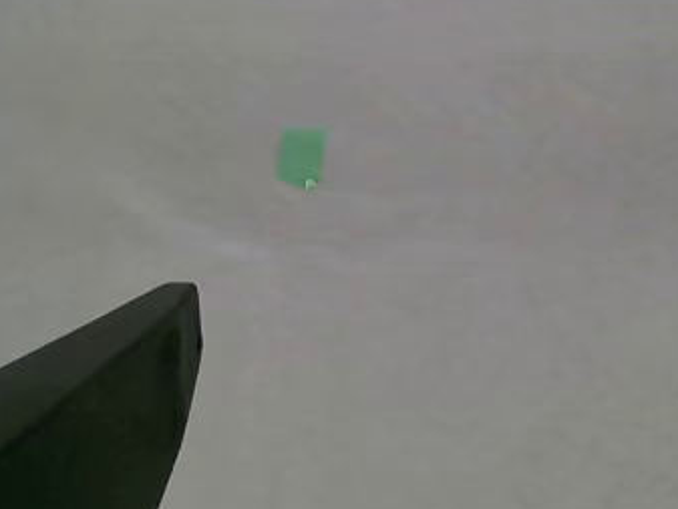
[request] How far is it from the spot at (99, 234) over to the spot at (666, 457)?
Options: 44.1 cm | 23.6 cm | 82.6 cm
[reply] 23.6 cm
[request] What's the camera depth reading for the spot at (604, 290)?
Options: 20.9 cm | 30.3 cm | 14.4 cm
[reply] 30.3 cm
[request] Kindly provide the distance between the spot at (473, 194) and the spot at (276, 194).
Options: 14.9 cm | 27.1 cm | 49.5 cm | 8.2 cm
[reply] 8.2 cm
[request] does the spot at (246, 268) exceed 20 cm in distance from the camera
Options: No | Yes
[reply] Yes
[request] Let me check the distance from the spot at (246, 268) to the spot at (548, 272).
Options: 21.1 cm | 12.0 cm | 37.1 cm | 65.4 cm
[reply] 12.0 cm
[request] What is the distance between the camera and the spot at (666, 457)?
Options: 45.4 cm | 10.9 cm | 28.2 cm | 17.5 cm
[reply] 28.2 cm
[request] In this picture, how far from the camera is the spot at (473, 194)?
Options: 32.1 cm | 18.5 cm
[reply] 32.1 cm
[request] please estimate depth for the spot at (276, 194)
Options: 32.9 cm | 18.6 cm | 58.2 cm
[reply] 32.9 cm
